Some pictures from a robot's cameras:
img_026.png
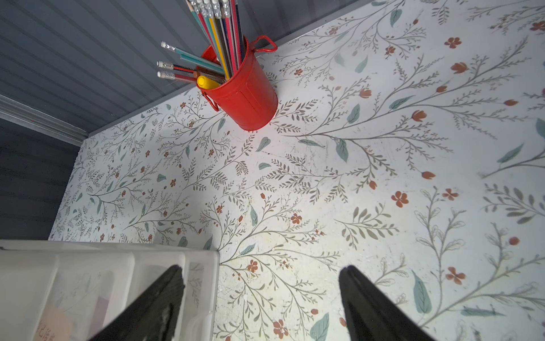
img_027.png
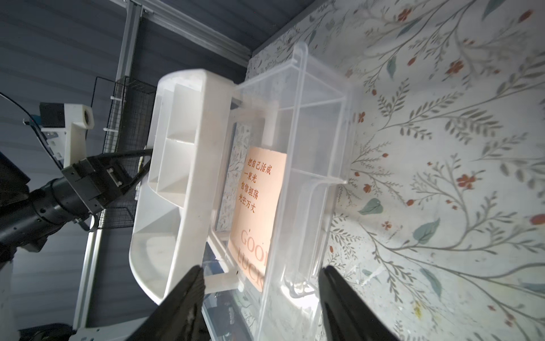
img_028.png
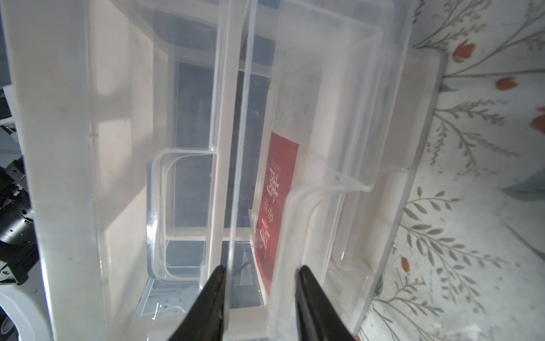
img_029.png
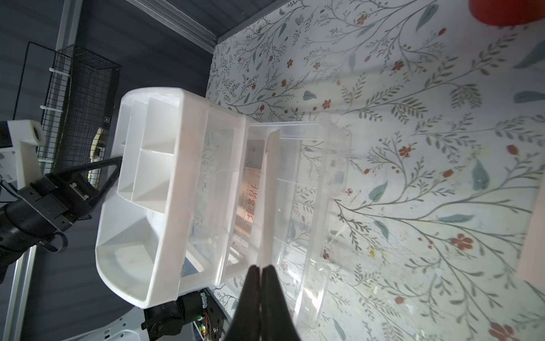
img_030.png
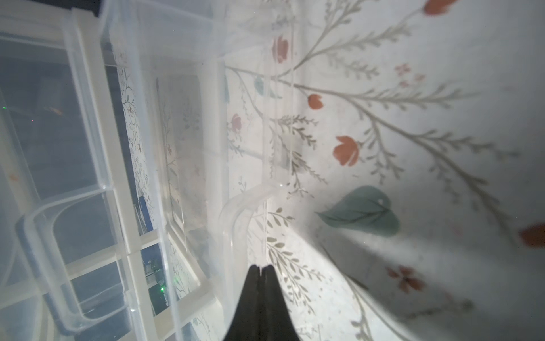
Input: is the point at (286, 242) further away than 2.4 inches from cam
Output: Yes.
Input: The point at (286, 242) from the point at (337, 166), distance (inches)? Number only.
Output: 2.3
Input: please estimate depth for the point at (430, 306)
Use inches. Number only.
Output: 2.6
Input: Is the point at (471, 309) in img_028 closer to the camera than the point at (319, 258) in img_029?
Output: Yes.
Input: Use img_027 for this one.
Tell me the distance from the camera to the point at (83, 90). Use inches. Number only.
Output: 21.0
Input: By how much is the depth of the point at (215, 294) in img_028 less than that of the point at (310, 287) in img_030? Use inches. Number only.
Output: 1.4
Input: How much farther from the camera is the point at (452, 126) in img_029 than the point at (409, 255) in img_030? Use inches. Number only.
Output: 5.9
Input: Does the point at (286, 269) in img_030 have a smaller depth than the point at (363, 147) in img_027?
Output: Yes.
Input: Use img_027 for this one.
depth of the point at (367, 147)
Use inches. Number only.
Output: 10.8
